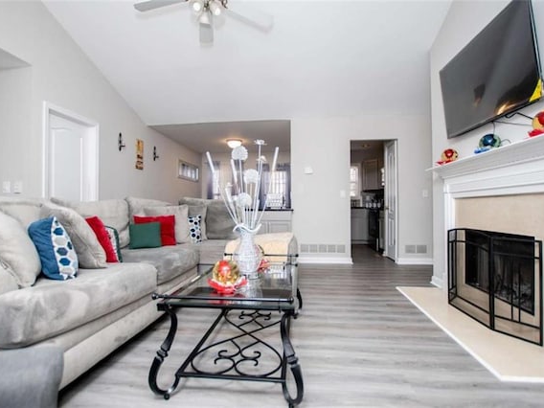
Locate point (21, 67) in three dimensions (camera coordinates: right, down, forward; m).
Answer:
(-2.54, -1.38, 2.81)

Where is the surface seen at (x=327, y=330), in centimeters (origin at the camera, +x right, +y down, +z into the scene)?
(40, 92, 208)

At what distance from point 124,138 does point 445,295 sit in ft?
15.3

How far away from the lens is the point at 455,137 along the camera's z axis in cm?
293

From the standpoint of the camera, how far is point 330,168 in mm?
4791

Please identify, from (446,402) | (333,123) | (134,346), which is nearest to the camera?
(446,402)

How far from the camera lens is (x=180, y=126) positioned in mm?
5095

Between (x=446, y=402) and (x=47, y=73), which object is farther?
(x=47, y=73)

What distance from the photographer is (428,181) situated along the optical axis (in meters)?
4.68

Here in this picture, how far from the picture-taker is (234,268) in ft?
5.30

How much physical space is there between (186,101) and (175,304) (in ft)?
12.4

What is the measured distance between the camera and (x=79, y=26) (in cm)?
322

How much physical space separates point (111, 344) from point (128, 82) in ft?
12.1

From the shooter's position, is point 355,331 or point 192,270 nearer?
point 355,331

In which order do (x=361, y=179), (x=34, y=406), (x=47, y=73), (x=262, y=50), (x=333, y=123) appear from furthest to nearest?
1. (x=361, y=179)
2. (x=333, y=123)
3. (x=262, y=50)
4. (x=47, y=73)
5. (x=34, y=406)

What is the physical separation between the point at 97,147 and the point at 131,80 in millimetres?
1087

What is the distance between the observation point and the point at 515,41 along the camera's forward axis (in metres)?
2.04

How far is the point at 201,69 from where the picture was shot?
3837 millimetres

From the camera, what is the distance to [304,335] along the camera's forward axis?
2.00 m

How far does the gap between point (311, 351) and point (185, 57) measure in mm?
3663

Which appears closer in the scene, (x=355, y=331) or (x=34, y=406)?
(x=34, y=406)

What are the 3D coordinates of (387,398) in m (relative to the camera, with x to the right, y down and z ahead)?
(0.54, 0.91, 1.35)

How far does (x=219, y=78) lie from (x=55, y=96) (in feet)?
6.48
